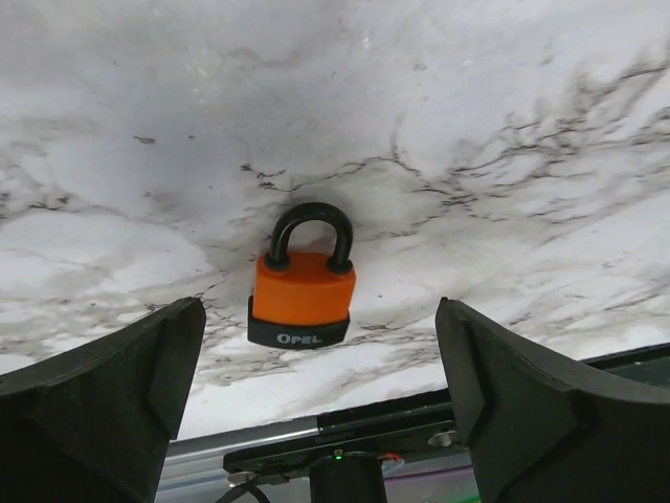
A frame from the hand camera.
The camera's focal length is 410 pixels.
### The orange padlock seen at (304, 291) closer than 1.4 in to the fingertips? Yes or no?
yes

